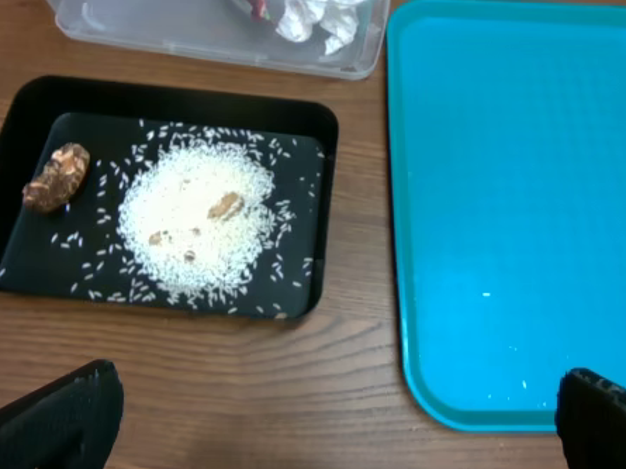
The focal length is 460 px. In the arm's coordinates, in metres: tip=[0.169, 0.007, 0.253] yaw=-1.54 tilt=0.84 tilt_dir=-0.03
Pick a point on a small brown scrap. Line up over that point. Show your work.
Small brown scrap: at (51, 189)
Where the gripper would land: (313, 403)
Offset right in the picture ≈ -0.210 m
Offset up in the picture ≈ 0.154 m
Picture right, in the arm's axes = (cos(yaw), sin(yaw)) = (cos(-1.54), sin(-1.54)) = (0.031, -1.000)
Picture up, in the arm's axes = (-sin(yaw), cos(yaw)) = (1.000, 0.031)
Move = offset right · picture right + offset up · picture up = -0.210 · (0.031, -1.000) + 0.154 · (1.000, 0.031) = (0.147, 0.215) m
Goal = tip + move = (0.169, 0.007) + (0.147, 0.215) = (0.316, 0.222) m
Length of the move = √(0.147² + 0.215²) = 0.260 m
Lined up before moving (within 0.02 m)? 0.260 ≥ 0.02, so no
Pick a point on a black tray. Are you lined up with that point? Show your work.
Black tray: at (64, 107)
Where the gripper would land: (313, 403)
Offset right in the picture ≈ -0.230 m
Offset up in the picture ≈ 0.242 m
Picture right, in the arm's axes = (cos(yaw), sin(yaw)) = (cos(-1.54), sin(-1.54)) = (0.031, -1.000)
Picture up, in the arm's axes = (-sin(yaw), cos(yaw)) = (1.000, 0.031)
Move = offset right · picture right + offset up · picture up = -0.230 · (0.031, -1.000) + 0.242 · (1.000, 0.031) = (0.235, 0.238) m
Goal = tip + move = (0.169, 0.007) + (0.235, 0.238) = (0.404, 0.245) m
Length of the move = √(0.235² + 0.238²) = 0.334 m
Lined up (within 0.02 m)? 0.334 ≥ 0.02, so no
